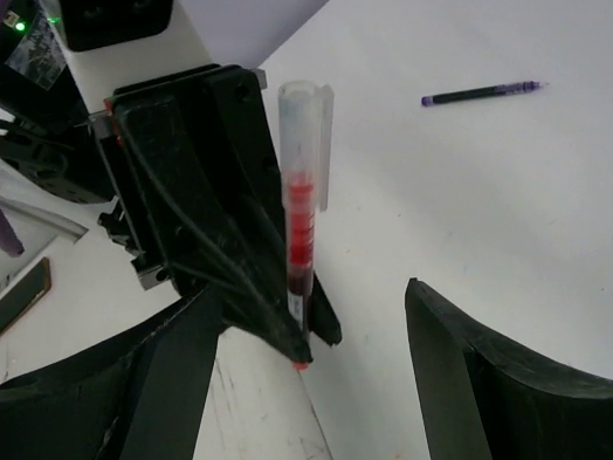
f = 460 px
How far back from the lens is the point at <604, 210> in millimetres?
Roughly 336 mm.
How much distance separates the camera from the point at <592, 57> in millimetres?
Approximately 392 mm.
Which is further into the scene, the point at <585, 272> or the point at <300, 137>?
the point at <585, 272>
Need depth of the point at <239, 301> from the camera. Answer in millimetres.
Close to 205 mm.
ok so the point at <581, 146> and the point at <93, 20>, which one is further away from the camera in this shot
Looks like the point at <581, 146>.
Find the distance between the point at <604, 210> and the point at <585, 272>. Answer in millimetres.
Close to 51 mm.
